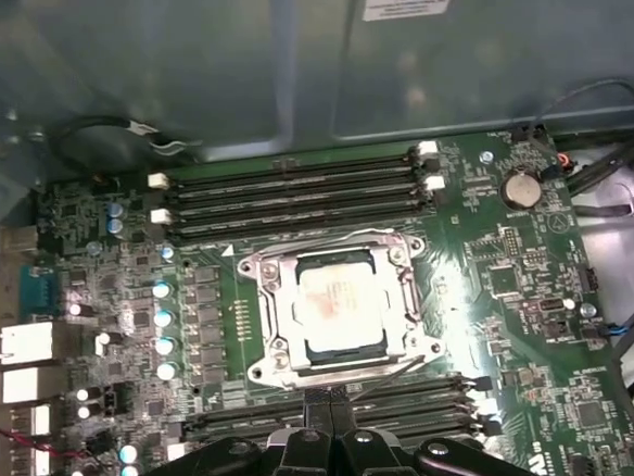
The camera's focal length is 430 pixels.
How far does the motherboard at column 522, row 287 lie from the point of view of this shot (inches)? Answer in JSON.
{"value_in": 9.4}
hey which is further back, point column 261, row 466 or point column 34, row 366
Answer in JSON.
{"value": "point column 34, row 366"}
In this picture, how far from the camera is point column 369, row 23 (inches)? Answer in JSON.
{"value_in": 6.1}
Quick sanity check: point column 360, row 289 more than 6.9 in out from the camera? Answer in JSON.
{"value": true}
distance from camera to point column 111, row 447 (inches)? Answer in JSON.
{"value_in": 8.2}
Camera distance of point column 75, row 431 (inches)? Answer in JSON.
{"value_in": 8.2}
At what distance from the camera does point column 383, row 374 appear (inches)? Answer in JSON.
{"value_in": 8.8}
